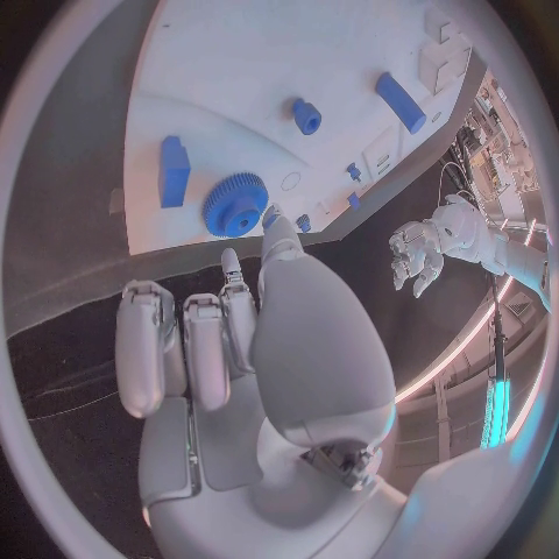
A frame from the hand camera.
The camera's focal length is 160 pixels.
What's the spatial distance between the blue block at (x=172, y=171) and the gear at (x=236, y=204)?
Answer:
6 centimetres
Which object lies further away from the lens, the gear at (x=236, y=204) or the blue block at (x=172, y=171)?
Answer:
the gear
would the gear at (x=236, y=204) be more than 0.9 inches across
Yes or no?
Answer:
yes
